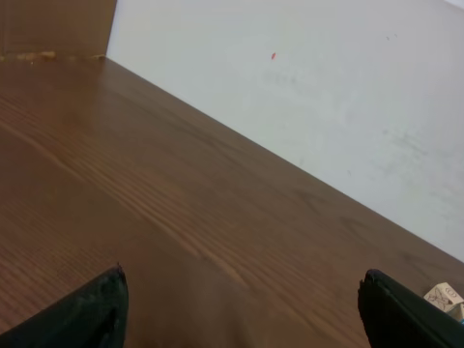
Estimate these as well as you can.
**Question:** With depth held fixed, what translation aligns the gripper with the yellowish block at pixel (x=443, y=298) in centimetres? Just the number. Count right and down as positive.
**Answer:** [26.7, 26.0]

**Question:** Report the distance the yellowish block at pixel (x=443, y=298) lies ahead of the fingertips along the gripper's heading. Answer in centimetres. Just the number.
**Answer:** 23.1

